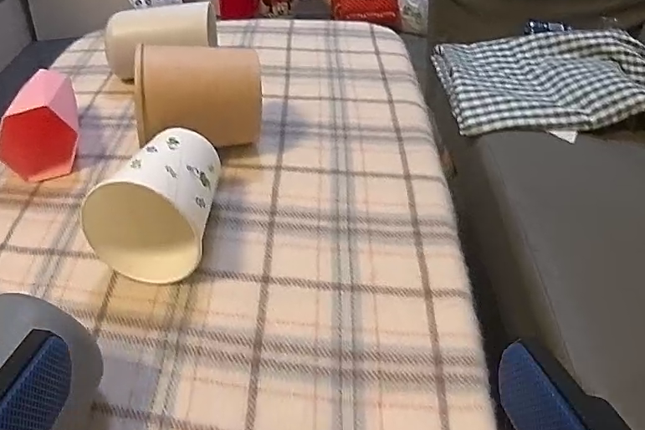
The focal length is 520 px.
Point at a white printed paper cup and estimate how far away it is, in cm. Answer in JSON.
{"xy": [145, 217], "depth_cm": 27.8}
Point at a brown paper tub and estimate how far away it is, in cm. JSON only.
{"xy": [206, 92], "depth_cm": 35.2}
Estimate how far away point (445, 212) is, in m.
0.342
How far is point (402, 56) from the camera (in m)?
0.524
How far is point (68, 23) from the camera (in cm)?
194.8
